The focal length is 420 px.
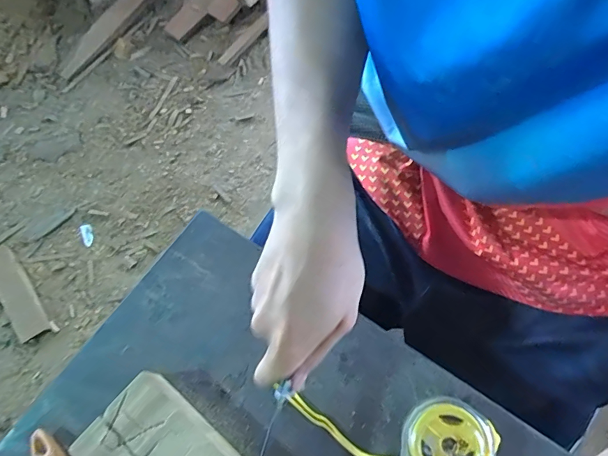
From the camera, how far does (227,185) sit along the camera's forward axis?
1276 mm

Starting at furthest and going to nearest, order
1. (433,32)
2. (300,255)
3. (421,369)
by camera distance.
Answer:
1. (421,369)
2. (300,255)
3. (433,32)

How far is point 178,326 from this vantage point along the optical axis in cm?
38.2

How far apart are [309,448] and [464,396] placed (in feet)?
0.443

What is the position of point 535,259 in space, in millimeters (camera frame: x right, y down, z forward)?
(207, 28, 362)

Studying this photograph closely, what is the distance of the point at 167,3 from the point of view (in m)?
1.543

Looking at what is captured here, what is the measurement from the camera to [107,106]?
144.4cm

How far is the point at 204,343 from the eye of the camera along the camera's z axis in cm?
37.4

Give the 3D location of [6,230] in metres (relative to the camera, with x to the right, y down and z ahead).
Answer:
(-0.871, 0.007, 1.296)

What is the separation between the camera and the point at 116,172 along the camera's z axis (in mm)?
1335

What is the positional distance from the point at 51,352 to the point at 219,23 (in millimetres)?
1160

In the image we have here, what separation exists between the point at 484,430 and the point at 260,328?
190mm

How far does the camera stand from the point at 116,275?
1.211 m

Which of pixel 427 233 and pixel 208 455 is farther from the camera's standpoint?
pixel 427 233

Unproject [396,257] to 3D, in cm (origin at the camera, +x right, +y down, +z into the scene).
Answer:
(9.3, 3.0, 41.6)

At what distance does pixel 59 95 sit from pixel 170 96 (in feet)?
1.231

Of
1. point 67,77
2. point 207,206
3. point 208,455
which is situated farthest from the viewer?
point 67,77

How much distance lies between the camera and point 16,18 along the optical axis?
152.7 centimetres

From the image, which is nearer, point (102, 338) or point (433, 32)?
point (433, 32)

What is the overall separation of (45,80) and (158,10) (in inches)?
17.88

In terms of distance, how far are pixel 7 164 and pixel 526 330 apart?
5.029 ft

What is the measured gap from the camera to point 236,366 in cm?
36.6
